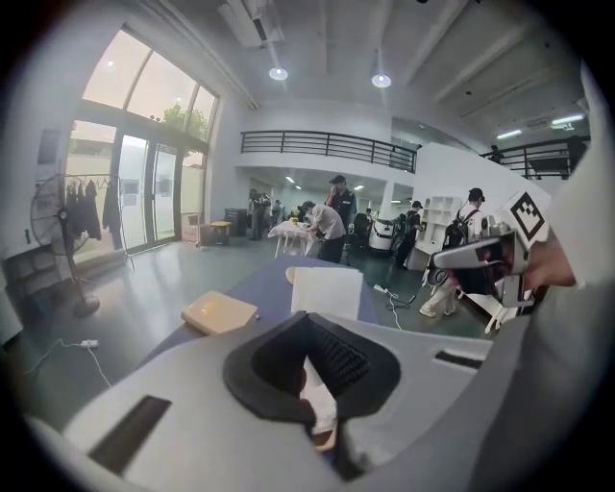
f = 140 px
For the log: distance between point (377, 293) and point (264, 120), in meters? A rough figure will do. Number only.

6.43

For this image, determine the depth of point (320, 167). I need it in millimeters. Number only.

4562

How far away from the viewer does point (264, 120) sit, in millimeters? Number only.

4321

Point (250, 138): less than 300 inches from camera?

Yes

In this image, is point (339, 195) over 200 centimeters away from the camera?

Yes

